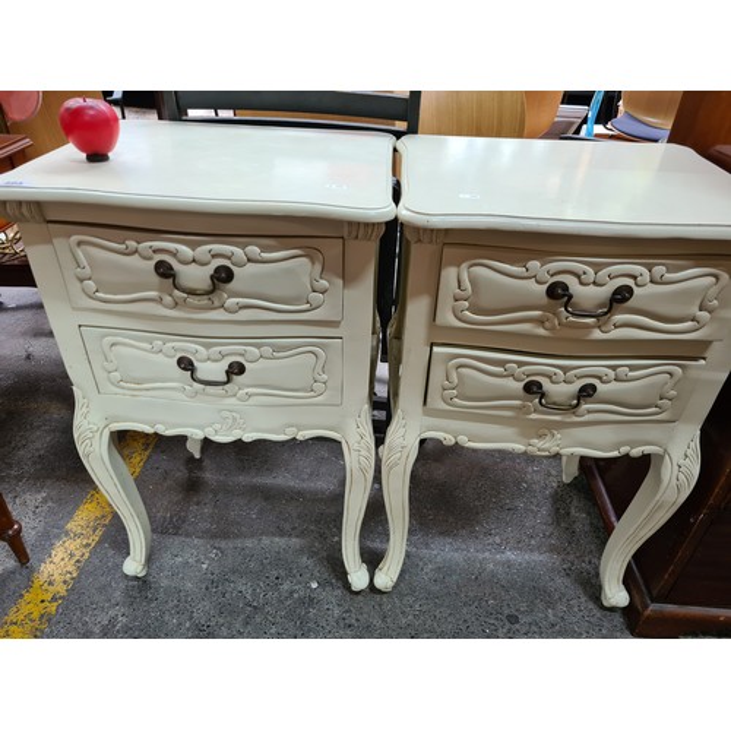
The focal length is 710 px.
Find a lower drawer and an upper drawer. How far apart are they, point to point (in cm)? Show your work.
Lower drawer: pixel (557, 386), depth ≈ 88.3 cm
Upper drawer: pixel (202, 274), depth ≈ 82.3 cm
Offset across the image ≈ 44.7 cm
Depth offset = 88.3 - 82.3 = 6.0 cm
Straight-line distance = sqrt(offset across the image^2 + depth offset^2) = sqrt(44.7^2 + 6.0^2) = 45.1 cm
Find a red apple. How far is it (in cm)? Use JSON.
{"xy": [89, 126], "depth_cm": 84.2}
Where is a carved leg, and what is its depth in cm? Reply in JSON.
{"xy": [113, 483], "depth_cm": 103.1}
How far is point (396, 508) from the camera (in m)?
1.022
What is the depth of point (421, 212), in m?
0.766
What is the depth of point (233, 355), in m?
0.889
